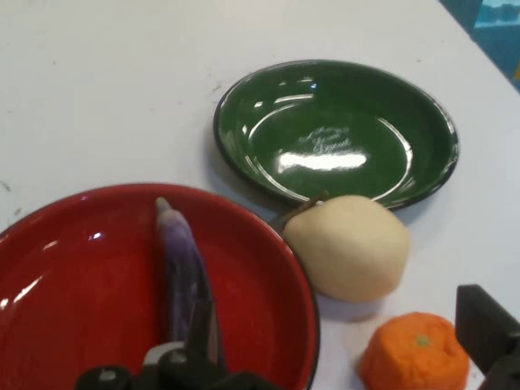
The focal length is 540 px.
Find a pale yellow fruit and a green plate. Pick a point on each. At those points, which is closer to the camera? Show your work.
Pale yellow fruit: pixel (351, 243), depth ≈ 37.1 cm
Green plate: pixel (307, 128), depth ≈ 54.6 cm
Depths: 37.1 < 54.6
Answer: pale yellow fruit
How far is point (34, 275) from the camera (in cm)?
40.8
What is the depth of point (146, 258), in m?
0.427
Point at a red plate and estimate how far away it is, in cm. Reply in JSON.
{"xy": [61, 299], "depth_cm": 39.9}
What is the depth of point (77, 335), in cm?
38.1
